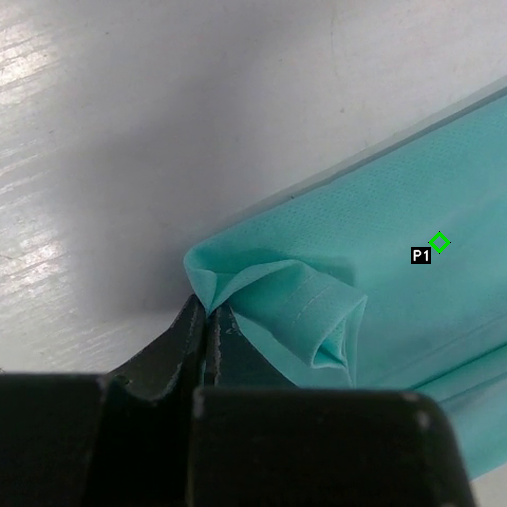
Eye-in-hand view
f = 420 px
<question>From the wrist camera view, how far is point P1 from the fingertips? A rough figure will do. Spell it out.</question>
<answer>ninety-four millimetres</answer>
